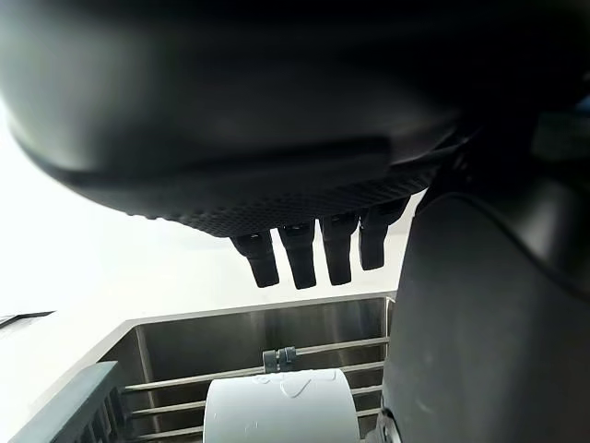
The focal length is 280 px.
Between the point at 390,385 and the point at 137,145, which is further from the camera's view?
the point at 390,385

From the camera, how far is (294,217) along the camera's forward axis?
0.086m

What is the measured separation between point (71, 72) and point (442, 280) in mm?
86

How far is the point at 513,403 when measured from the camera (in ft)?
0.190

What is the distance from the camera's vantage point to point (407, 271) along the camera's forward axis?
0.085 m

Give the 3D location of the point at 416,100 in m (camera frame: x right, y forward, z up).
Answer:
(0.021, 0.054, 0.026)

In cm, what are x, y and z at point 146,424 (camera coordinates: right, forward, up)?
(-8.4, 14.5, -9.9)

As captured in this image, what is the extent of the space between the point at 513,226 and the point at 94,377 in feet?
0.518

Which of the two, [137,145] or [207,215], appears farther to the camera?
[207,215]

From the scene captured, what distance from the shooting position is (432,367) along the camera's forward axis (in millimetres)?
76

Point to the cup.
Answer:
(279, 406)

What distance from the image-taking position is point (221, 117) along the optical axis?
0.173ft

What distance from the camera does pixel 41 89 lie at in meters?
0.046

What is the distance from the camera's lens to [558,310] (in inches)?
2.01

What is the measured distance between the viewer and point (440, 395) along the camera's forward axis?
0.244 feet

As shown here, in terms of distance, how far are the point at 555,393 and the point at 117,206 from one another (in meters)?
0.099

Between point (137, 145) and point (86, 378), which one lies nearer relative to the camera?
point (137, 145)

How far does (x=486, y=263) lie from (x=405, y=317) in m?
0.033
